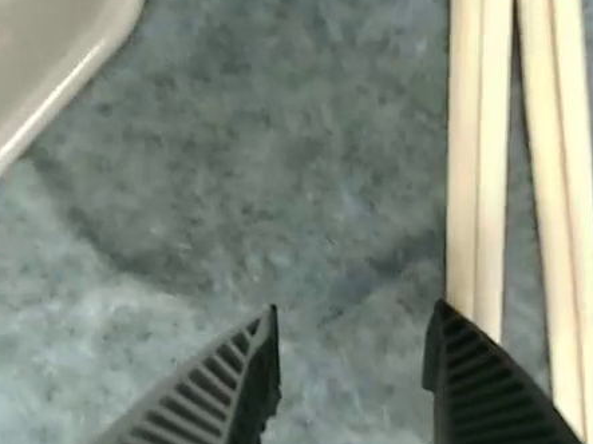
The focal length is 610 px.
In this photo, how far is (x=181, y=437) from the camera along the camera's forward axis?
0.304 ft

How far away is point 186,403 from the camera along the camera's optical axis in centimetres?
9.9

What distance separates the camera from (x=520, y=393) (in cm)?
9.9

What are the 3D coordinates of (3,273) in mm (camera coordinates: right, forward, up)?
(-74, 160, -13)

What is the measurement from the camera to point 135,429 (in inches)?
3.68

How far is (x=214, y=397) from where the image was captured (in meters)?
0.101

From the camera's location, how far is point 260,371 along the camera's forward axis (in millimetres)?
114

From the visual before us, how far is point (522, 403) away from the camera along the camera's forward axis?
0.097m

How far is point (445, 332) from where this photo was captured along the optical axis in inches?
4.54

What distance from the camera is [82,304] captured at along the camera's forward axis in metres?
0.161
